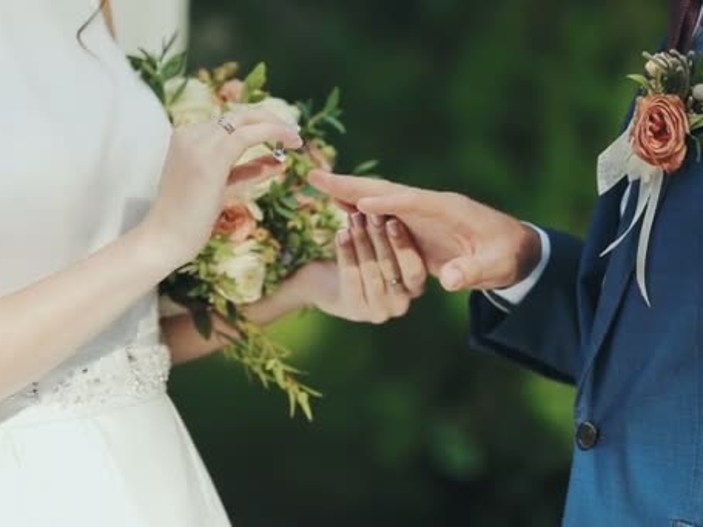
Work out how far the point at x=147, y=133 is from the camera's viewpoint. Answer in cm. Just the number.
167.8
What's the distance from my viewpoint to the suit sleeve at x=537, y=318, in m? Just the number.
1.732
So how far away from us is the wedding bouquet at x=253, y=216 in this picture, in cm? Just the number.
175.7
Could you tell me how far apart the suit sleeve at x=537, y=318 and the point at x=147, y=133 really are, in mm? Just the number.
354
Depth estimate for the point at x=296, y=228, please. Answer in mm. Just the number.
1806
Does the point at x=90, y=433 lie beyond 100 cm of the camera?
Yes
